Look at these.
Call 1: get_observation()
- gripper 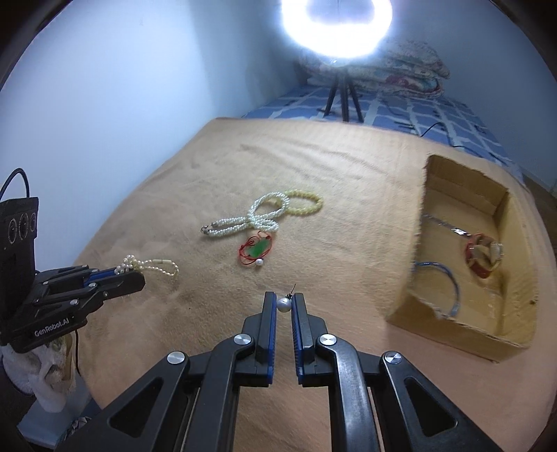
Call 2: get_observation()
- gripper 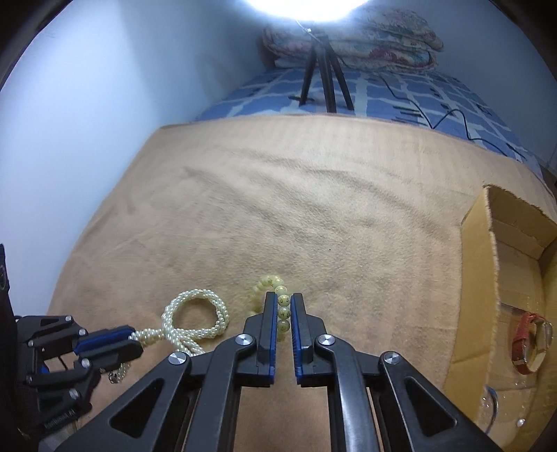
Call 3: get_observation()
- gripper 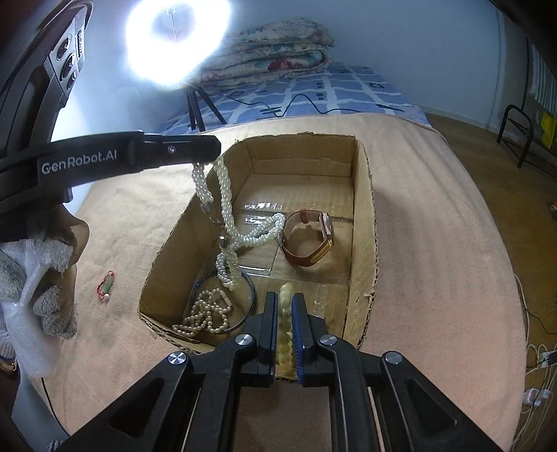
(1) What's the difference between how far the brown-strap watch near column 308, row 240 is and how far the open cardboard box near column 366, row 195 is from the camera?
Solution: 3.9cm.
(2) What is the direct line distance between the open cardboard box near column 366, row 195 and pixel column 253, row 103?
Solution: 62.1cm.
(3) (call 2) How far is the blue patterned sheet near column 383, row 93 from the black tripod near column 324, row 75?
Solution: 26.5cm.
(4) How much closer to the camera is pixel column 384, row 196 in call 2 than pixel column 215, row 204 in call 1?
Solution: 12.9cm.
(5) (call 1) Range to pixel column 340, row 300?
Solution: 20.9cm.
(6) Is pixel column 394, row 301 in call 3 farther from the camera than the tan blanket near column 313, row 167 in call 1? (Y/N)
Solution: N.
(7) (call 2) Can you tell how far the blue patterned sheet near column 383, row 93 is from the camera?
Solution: 42.7cm.
